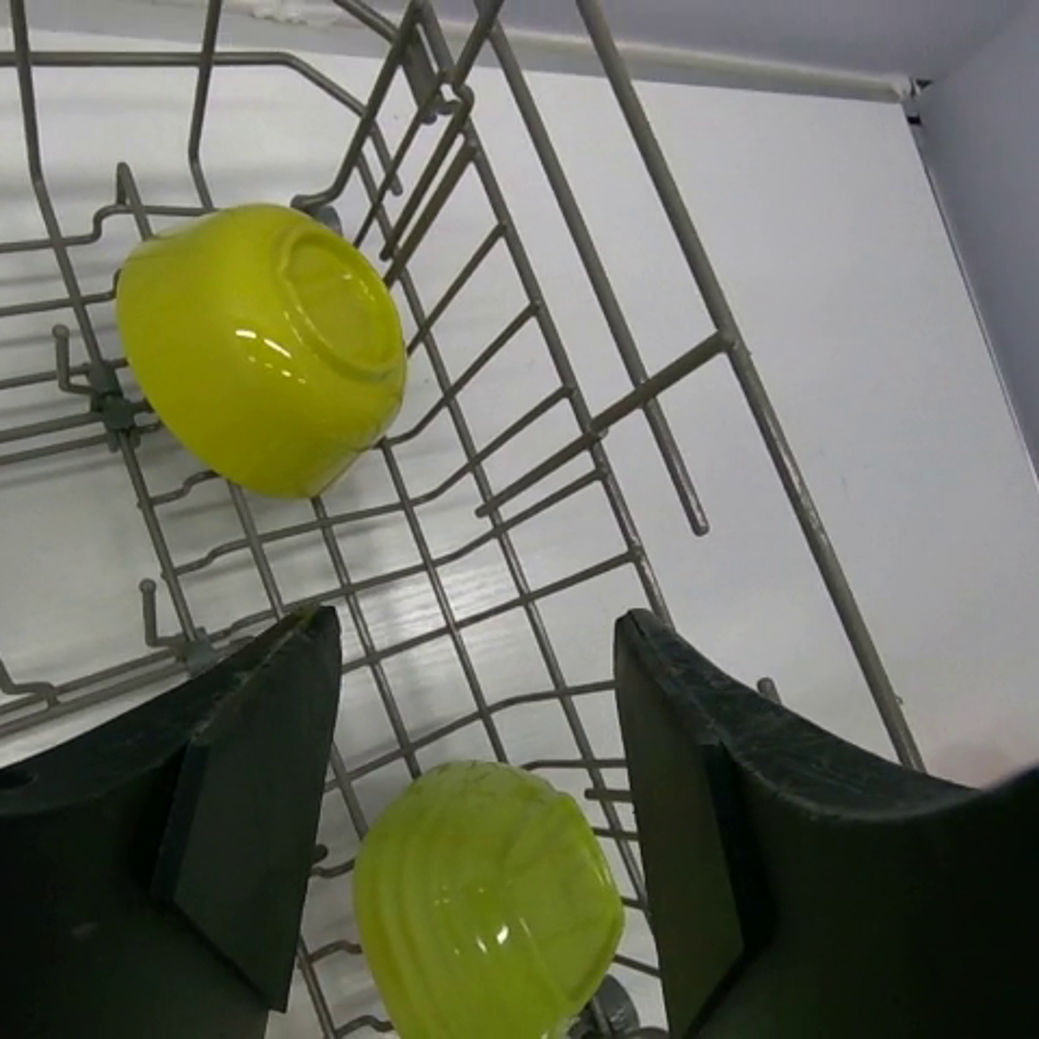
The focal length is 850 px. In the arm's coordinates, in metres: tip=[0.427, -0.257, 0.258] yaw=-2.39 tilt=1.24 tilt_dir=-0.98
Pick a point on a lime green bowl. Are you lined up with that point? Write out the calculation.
Lime green bowl: at (485, 892)
Going straight down, the gripper lands at: (252, 729)
Offset right in the picture ≈ 0.060 m
Offset up in the picture ≈ -0.057 m
Picture right, in the arm's axes = (cos(yaw), sin(yaw)) = (cos(-2.39), sin(-2.39)) = (-0.731, -0.683)
Picture up, in the arm's axes = (-sin(yaw), cos(yaw)) = (0.683, -0.731)
Move = offset right · picture right + offset up · picture up = 0.060 · (-0.731, -0.683) + (-0.057) · (0.683, -0.731) = (-0.083, 0.001) m
Target = tip + move = (0.427, -0.257) + (-0.083, 0.001) = (0.344, -0.256) m
Length of the move = √((-0.083)² + 0.001²) = 0.083 m
Lined up (within 0.02 m)? 0.083 ≥ 0.02, so no
